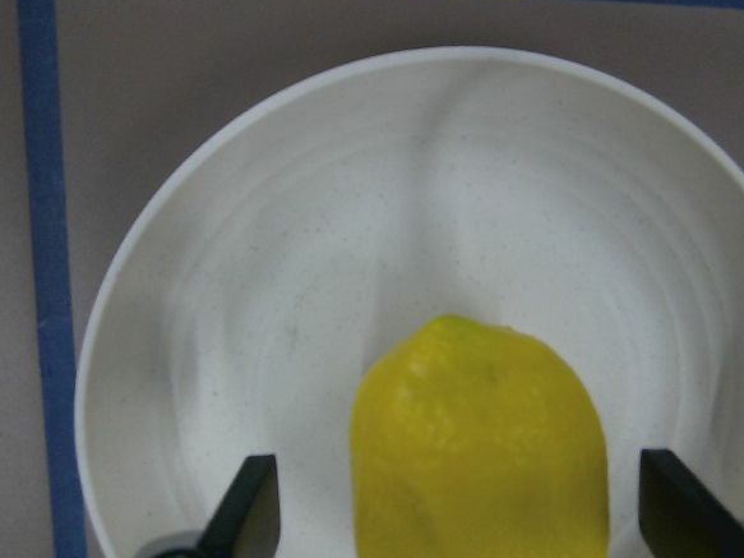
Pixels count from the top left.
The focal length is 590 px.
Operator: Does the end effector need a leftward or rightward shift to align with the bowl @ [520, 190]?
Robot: Pretty sure it's right.
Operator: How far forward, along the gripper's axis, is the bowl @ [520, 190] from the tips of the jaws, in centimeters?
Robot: The bowl @ [520, 190]: 2 cm.
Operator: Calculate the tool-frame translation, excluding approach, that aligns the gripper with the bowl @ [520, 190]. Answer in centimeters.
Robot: The gripper should go 2 cm to the right and 7 cm up.
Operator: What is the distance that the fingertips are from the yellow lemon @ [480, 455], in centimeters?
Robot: 4 cm.
